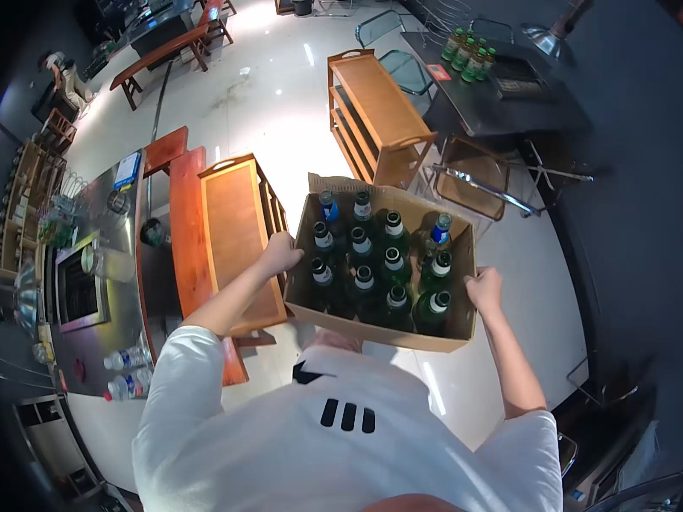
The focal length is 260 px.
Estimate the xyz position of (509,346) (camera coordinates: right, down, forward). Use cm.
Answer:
(26.4, 14.7, 33.7)

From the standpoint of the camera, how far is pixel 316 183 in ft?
1.71

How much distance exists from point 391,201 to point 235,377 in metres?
0.95

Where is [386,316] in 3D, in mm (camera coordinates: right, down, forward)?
(110, 151, 634)

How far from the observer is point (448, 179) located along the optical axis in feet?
5.27

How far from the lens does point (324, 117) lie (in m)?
1.67

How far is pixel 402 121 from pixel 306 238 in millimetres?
734

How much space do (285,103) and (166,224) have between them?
1198mm

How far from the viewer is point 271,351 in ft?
4.64

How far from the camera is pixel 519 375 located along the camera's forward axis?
1.011ft

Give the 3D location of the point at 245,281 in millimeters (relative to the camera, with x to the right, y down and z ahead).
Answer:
(-151, 39, 391)

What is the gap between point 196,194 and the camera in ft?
3.71

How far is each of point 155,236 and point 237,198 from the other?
32.18 inches

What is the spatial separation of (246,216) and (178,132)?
89.2 centimetres

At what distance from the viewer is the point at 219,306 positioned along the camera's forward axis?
1.203 ft

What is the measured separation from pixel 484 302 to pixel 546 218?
5.878 feet

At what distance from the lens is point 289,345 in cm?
142.0

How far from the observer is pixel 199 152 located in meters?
1.18
